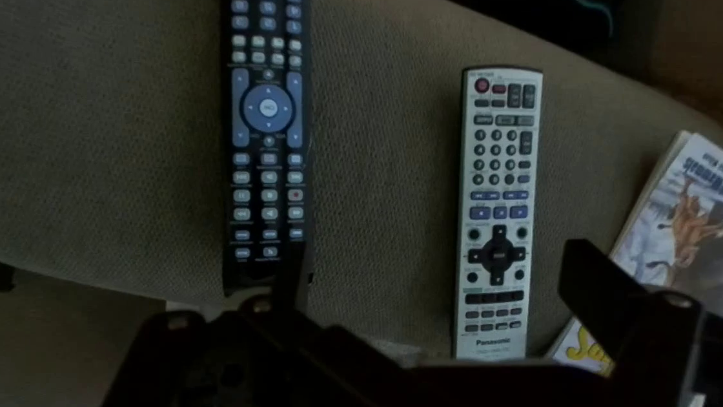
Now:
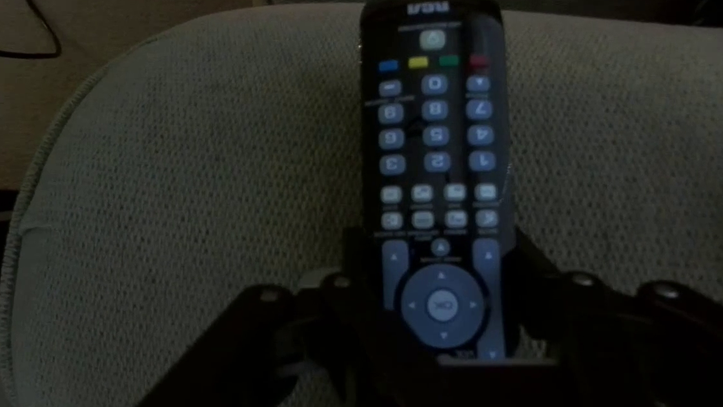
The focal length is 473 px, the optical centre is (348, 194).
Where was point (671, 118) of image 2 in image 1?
[418, 40]
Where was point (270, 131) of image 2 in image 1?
out of view
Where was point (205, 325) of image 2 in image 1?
[105, 106]
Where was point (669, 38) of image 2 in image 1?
[432, 0]
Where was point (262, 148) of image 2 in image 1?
out of view
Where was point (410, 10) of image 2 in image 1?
out of view
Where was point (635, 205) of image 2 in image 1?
[390, 82]
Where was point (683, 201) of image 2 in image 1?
[414, 85]
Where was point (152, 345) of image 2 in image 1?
[58, 115]
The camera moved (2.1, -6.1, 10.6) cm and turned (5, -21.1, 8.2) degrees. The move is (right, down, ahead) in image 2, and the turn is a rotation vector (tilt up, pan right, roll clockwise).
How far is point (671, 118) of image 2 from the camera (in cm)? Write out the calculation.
In image 1: (418, 40)
Lens distortion: small
With the camera's turn undone = (418, 40) rotated by (-5, 21.1, -8.2) degrees = (587, 46)
Parallax in x = 587 - 671 = -84 px
Pixels from centre = 587 - 348 = 239 px
Depth = (focal length * move right - pixels from centre * move ahead) / parallax = (473 * 2.1 - 239 * 10.6) / (-84) = (993.3 - 2533.4) / (-84) = -1540.1 / (-84) = 18.3 cm
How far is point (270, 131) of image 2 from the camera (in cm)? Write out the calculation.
In image 1: out of view, so can't triangulate
Estimated depth ~ 19.1 cm
